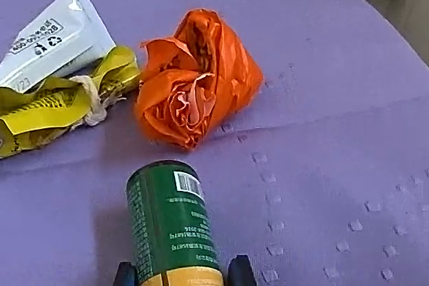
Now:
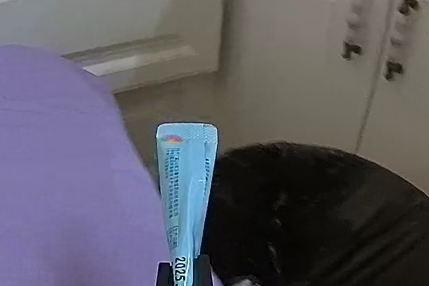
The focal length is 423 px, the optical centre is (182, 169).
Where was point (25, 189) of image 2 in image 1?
[326, 93]
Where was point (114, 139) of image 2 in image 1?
[409, 55]
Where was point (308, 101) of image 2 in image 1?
out of view
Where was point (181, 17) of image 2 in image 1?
out of view
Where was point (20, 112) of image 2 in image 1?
out of view
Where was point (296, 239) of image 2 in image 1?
out of view
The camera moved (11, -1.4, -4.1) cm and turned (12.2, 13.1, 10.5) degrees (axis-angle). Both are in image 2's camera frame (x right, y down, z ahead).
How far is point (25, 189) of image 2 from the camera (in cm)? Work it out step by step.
Same point in image 1: (326, 93)
Lens distortion: too large to triangulate
Depth ≈ 23.4 cm
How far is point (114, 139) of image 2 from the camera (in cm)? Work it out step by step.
Same point in image 1: (409, 55)
Lens distortion: too large to triangulate
Depth ≈ 27.5 cm
